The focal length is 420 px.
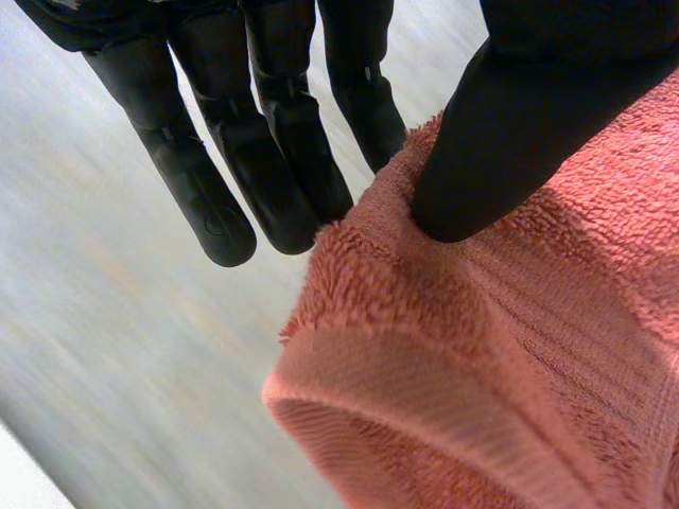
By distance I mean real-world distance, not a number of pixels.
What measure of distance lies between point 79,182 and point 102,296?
158mm

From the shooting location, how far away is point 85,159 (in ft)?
1.848

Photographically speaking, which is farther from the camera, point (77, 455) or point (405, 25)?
point (405, 25)

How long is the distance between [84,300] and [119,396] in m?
0.133

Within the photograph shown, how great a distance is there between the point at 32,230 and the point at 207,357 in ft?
0.946

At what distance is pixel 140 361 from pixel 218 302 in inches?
4.87

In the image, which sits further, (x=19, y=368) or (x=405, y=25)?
(x=405, y=25)

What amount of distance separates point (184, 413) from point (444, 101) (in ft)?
1.841

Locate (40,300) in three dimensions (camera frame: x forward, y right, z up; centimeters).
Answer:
(53.9, -39.1, -5.6)

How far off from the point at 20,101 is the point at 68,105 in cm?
6.2

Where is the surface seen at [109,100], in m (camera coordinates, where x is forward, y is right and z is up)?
(0.575, -0.321, 0.220)

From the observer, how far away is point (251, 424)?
540mm

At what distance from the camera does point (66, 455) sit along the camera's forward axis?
521mm

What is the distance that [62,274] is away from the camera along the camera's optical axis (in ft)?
1.786

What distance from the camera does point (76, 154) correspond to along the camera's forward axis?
56.3 centimetres

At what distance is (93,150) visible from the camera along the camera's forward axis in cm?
56.6

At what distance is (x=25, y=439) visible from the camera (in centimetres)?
51.8

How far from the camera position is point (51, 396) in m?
0.528

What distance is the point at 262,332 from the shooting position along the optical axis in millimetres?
553

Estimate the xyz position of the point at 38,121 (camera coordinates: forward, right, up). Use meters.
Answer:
(0.564, -0.413, 0.187)
